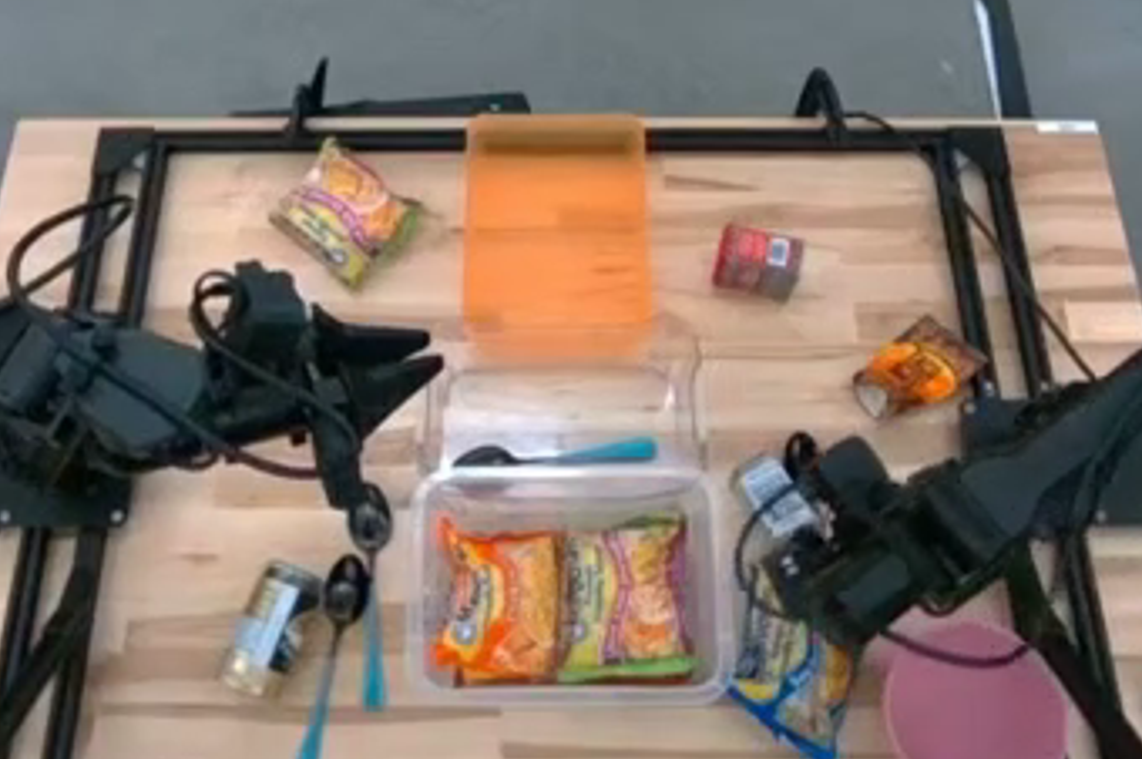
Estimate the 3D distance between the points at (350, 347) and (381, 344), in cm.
2.0
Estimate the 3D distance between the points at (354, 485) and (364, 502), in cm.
1.7
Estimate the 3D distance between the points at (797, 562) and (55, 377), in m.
0.57
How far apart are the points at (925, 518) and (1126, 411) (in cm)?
14.4
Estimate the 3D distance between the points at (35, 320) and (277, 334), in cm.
14.8
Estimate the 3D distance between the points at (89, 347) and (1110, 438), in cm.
61.1
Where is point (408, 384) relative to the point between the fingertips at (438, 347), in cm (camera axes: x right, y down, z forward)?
-1.7, 2.2, -2.3
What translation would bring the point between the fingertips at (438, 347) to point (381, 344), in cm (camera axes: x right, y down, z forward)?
-3.7, -0.2, -0.2
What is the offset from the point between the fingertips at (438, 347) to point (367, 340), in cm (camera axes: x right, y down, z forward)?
-4.5, -0.5, -0.7
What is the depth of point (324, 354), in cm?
69.8
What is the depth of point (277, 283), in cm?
62.8
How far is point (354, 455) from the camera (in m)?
0.60
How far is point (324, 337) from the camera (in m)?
0.69
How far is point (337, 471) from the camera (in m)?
0.60
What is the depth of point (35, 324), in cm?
62.9
